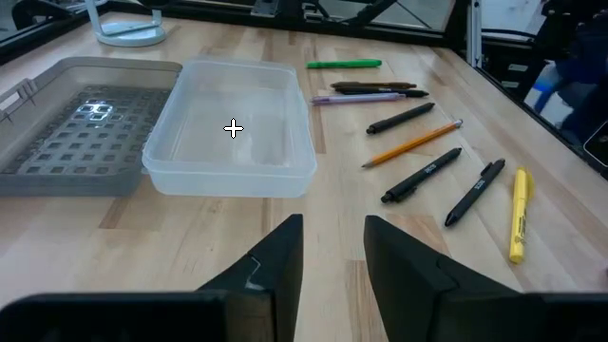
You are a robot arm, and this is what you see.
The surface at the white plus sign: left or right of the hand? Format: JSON {"value": "left"}
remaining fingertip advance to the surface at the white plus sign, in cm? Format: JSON {"value_cm": 24.4}
